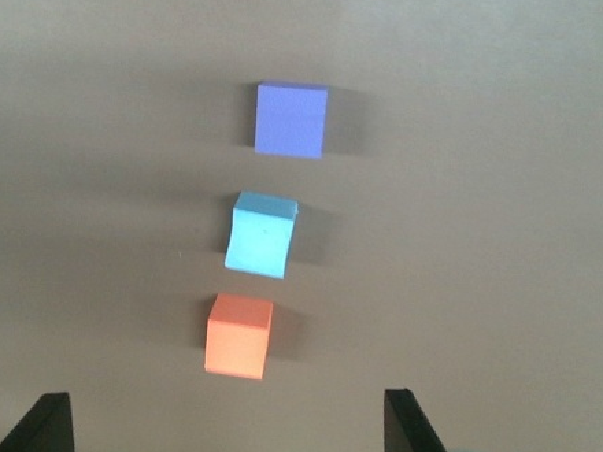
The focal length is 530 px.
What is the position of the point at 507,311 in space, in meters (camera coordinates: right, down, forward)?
(0.216, 0.090, 0.575)

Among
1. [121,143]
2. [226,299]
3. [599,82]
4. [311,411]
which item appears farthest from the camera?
[311,411]

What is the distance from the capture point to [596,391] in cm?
60.2

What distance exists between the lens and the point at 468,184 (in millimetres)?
530

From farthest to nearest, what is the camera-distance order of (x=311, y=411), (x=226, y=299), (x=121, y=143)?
(x=311, y=411) → (x=226, y=299) → (x=121, y=143)

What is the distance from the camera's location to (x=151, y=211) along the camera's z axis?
56.3 cm

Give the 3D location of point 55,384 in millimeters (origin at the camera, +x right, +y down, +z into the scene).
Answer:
(-311, 200, 655)

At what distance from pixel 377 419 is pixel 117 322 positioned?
32.7 cm

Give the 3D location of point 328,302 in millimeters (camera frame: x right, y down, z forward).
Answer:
(28, 83, 587)

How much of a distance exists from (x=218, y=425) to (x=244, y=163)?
13.21 inches

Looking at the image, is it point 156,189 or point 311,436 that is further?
point 311,436

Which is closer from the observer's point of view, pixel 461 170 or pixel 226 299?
pixel 461 170

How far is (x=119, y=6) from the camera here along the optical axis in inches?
19.24

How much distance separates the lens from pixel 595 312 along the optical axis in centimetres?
56.9

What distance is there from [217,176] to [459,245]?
0.258m

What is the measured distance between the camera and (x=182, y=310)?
0.604 meters

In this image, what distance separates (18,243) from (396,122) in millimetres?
439

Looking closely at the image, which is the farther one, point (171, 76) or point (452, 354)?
point (452, 354)

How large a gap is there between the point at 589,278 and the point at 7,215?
626mm

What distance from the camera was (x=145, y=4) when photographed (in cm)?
48.7

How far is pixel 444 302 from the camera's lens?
0.577m

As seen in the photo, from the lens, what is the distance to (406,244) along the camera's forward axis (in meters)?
0.557

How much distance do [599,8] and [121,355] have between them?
24.00 inches
